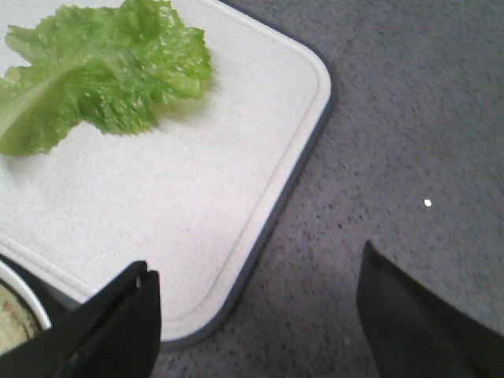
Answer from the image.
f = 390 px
Operator: Is the claim 'the lettuce at 107,63 is not on the right side of the photo' correct?
Robot: yes
Operator: Right or left: which direction should I push the lettuce at 107,63 to widen its gap from the photo's centre line?
Robot: left
